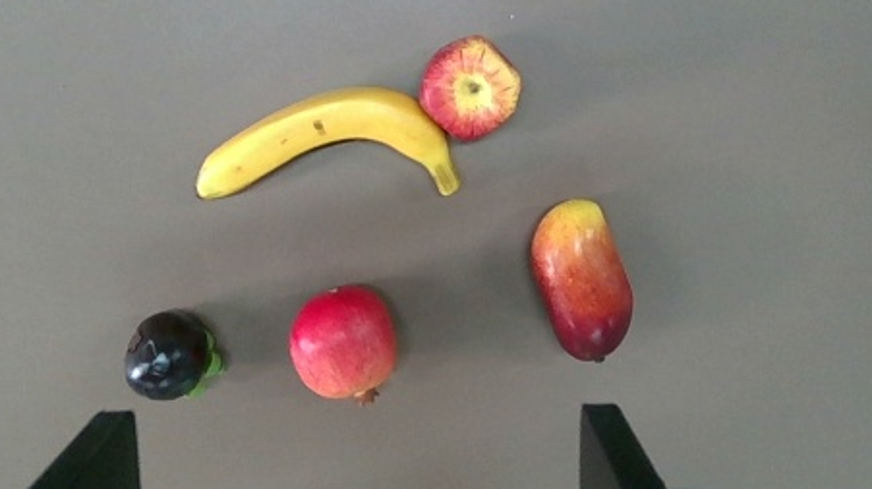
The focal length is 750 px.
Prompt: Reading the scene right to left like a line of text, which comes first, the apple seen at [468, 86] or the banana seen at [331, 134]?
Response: the apple

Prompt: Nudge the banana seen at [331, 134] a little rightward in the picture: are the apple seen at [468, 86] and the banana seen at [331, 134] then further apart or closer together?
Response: closer together

